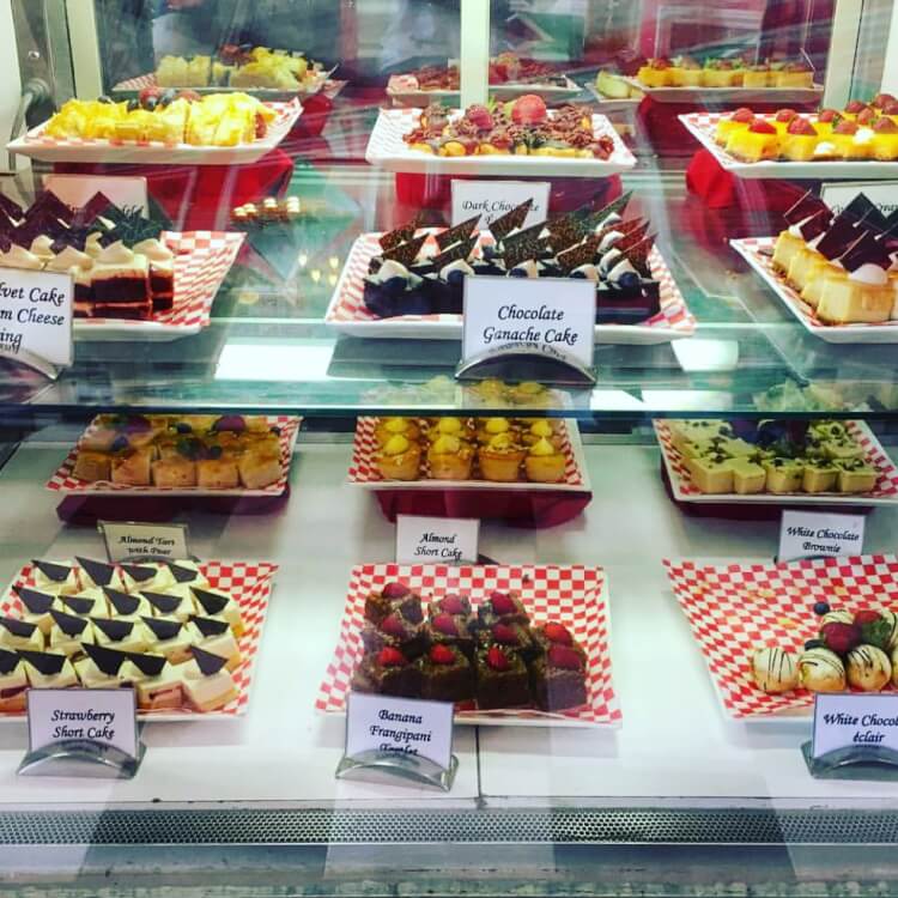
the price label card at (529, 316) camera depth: 116.2 centimetres
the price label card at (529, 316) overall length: 9.0 centimetres
